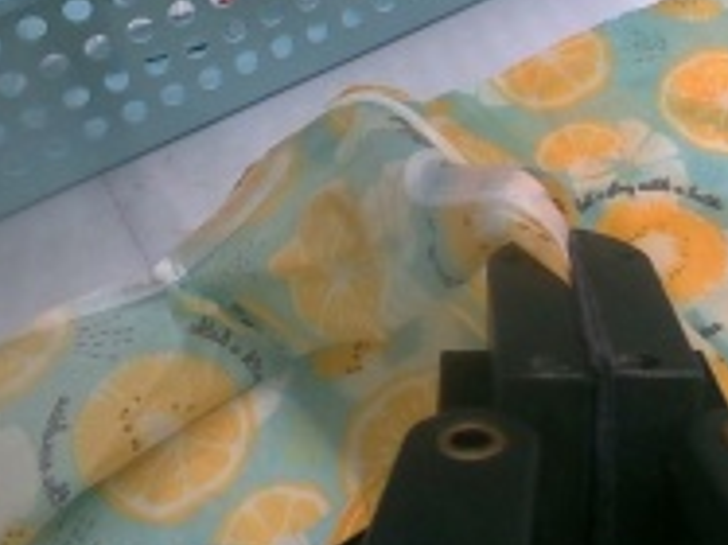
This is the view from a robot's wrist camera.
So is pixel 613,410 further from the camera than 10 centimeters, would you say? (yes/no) No.
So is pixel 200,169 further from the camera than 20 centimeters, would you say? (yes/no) Yes.
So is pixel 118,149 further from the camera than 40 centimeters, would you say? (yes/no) No.
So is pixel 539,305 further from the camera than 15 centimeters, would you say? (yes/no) No.
